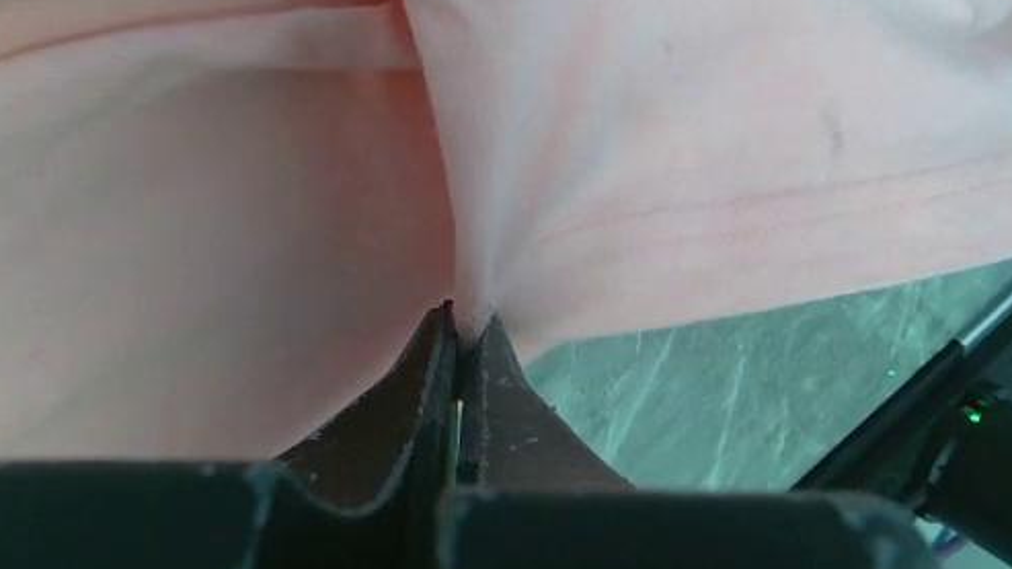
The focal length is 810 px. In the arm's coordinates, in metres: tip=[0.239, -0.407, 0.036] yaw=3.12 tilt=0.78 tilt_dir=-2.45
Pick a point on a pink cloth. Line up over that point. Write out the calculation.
Pink cloth: at (261, 46)
Where the gripper would land: (416, 292)
Error right in the image ~ -0.027 m
Error up in the image ~ 0.052 m
Image right, in the arm's axes = (cos(yaw), sin(yaw)) = (cos(3.12), sin(3.12)) = (-1.000, 0.022)
Image up, in the arm's axes = (-sin(yaw), cos(yaw)) = (-0.022, -1.000)
Move = error right * image right + error up * image up = -0.027 * (-1.000, 0.022) + 0.052 * (-0.022, -1.000) = (0.026, -0.053) m
Goal = tip + move = (0.239, -0.407) + (0.026, -0.053) = (0.265, -0.460) m
Distance to move = sqrt(0.026**2 + (-0.053)**2) = 0.059 m
Already lined up (within 0.02 m)? 0.059 >= 0.02, so no
